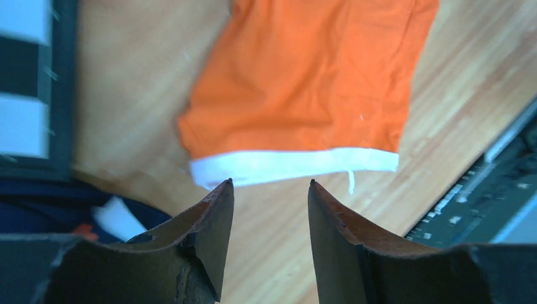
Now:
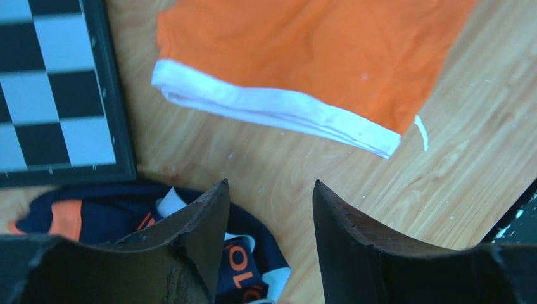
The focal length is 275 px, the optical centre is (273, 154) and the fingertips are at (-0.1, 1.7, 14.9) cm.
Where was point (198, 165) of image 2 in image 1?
[143, 173]
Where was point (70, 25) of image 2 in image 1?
out of view
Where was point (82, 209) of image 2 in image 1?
out of view
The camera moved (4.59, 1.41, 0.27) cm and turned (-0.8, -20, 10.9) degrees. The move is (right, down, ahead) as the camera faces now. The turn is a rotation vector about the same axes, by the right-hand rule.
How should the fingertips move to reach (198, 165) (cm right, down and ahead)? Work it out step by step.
Match in image 1: (143, 173)
Lens distortion: small
Without the rotation = (143, 173) rotated by (0.8, 20, -10.9) degrees = (252, 181)
Parallax in x = 252 − 198 = 54 px
Pixels from centre = 252 − 273 = -21 px
Depth = (focal length × move right − pixels from centre × move ahead) / parallax = (275 × 4.59 − (-21) × 0.27) / 54 = (1262.25 − (-5.67)) / 54 = 1267.92 / 54 = 23.5 cm
Right of the camera = (x − centre x) × depth / focal length = (198 − 273) × 23.5 / 275 = -6.4 cm
Down from the camera = (y − centre y) × depth / focal length = (165 − 154) × 23.5 / 275 = 0.9 cm
Offset = (right, down, depth) − fingertips = (-6.4, 0.9, 23.5) − (-0.1, 1.7, 14.9) = (-6.3, -0.8, 8.6) cm
Between the fingers? no
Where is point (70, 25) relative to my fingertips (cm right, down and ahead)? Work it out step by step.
Match in image 1: out of view, so can't triangulate
Depth ≈ 19.0 cm
Right of the camera ≈ -14.3 cm
Down from the camera ≈ -9.1 cm
Offset = (right, down, depth) − fingertips = (-14.3, -9.1, 19.0) − (-0.1, 1.7, 14.9) = (-14.2, -10.8, 4.1) cm
Between the fingers? no
